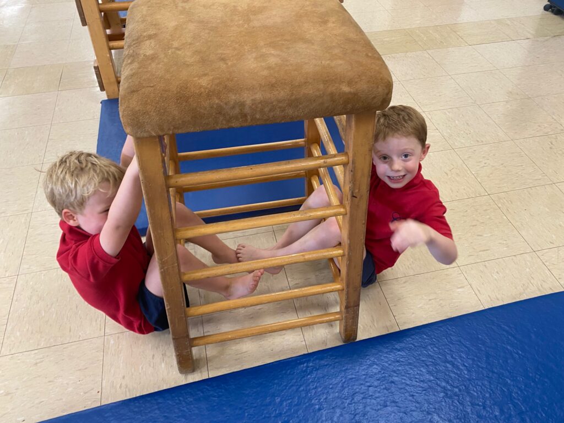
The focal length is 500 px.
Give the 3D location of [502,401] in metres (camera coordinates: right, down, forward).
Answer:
(0.53, 0.46, 1.20)

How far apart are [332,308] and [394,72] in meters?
1.54

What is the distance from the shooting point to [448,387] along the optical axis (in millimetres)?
1239

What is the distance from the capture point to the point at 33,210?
1.81 metres

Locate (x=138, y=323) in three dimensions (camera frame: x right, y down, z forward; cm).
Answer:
(-38, 30, 132)

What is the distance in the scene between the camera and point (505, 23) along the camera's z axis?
3023 millimetres

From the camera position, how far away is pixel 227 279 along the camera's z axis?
4.62 ft

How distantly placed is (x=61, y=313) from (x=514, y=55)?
2.53 metres

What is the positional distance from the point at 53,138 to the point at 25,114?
29 centimetres

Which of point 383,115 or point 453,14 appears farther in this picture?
point 453,14

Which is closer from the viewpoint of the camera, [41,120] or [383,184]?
[383,184]

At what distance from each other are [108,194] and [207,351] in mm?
537

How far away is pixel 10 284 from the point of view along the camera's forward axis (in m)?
1.54

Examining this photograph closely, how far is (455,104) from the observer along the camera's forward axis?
2.31 meters

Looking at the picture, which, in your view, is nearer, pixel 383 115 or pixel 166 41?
pixel 166 41

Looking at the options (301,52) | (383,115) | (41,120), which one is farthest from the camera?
(41,120)

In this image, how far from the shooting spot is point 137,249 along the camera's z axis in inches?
50.5

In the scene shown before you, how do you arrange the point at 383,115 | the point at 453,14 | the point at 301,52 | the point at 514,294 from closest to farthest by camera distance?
the point at 301,52 → the point at 383,115 → the point at 514,294 → the point at 453,14

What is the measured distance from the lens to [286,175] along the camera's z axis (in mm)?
1594

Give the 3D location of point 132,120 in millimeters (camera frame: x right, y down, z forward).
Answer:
(-252, -153, 835)

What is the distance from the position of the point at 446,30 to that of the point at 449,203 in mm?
1592

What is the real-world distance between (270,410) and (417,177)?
685 mm

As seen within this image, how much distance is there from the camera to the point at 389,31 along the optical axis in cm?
298
